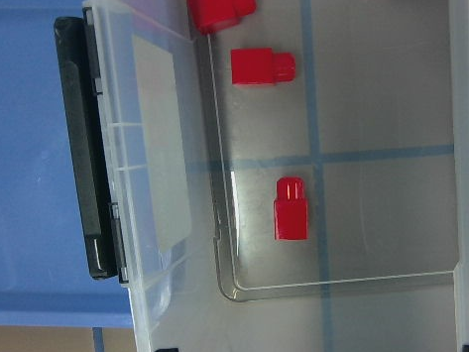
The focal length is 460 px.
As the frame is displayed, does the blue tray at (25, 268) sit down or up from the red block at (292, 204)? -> down
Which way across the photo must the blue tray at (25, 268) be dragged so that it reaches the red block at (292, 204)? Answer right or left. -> right
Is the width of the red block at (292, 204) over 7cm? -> no
